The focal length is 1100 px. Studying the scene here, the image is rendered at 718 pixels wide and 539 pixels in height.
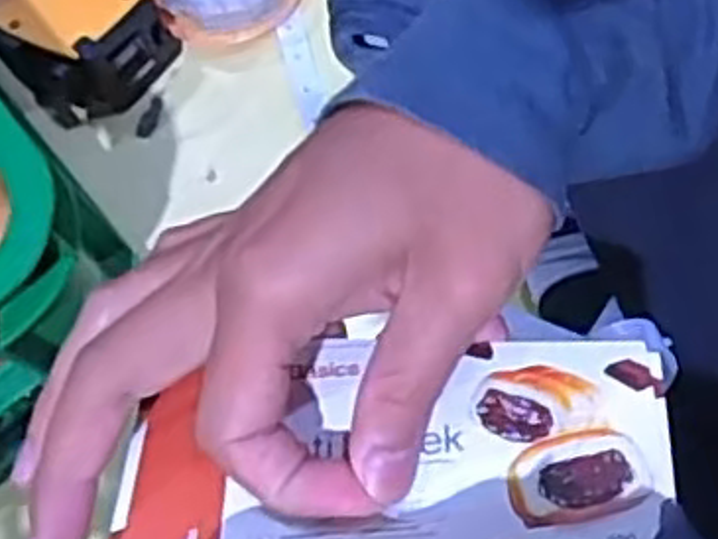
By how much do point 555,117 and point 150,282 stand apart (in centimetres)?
11.3

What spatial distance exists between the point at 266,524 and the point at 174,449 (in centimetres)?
3.4

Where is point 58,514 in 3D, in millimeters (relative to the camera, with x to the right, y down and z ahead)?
(-69, 58, 293)

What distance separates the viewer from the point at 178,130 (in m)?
0.654

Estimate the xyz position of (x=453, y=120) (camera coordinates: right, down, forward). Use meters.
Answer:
(0.023, -0.036, 0.266)

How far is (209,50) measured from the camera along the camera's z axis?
2.187 ft

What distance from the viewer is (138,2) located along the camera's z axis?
63.0 cm

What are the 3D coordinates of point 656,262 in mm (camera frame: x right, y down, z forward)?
(117, -2, 423)

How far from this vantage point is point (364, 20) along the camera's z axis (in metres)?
0.532

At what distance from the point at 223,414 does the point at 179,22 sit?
423 millimetres

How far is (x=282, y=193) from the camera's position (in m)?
0.271

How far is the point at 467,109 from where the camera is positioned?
0.267 m

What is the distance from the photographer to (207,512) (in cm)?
29.6

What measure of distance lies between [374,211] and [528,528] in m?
0.092

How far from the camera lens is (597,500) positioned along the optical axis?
0.947 ft

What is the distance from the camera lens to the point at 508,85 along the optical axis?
0.888 feet

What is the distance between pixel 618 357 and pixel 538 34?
0.330ft
